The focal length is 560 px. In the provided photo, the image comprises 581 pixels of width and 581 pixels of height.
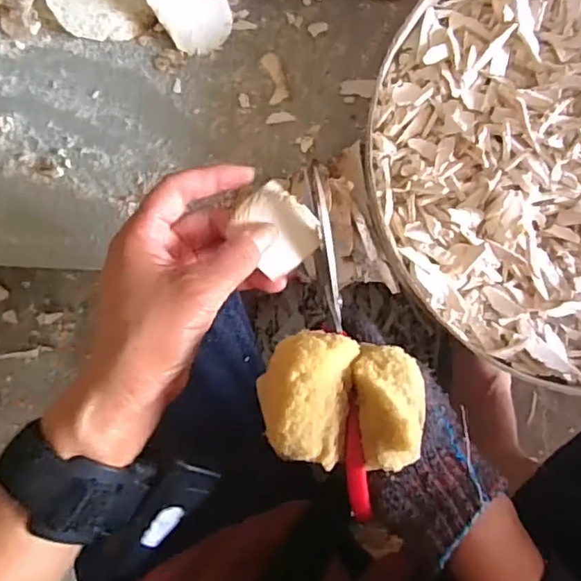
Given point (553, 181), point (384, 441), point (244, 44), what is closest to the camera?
point (384, 441)

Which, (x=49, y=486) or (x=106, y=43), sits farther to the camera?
(x=106, y=43)

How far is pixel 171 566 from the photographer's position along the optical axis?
41.6 centimetres

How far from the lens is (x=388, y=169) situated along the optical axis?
358mm

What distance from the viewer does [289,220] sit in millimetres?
320

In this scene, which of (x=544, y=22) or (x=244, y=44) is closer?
(x=544, y=22)

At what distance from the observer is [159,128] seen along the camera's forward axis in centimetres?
39.9

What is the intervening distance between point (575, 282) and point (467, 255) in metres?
0.076

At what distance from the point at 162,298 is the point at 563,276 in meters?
0.248

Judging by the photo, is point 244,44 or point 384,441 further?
point 244,44

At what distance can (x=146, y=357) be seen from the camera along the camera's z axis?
0.281 meters

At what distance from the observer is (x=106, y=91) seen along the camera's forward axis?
0.404m

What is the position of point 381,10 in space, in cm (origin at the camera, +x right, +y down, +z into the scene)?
(6.7, -20.6, 38.0)

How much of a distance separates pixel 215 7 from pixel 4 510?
12.43 inches

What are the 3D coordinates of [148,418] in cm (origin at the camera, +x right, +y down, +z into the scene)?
(-6.5, 5.9, 29.5)

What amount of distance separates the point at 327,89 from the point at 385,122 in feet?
0.173

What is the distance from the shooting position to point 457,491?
0.279 meters

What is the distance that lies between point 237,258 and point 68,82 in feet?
0.696

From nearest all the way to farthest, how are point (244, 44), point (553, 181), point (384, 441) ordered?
point (384, 441)
point (553, 181)
point (244, 44)

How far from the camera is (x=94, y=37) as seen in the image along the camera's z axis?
401mm

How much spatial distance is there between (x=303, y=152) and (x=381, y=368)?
0.179 meters

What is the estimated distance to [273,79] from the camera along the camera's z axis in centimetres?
39.0

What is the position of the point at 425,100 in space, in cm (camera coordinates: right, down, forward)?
(9.3, -13.0, 35.4)
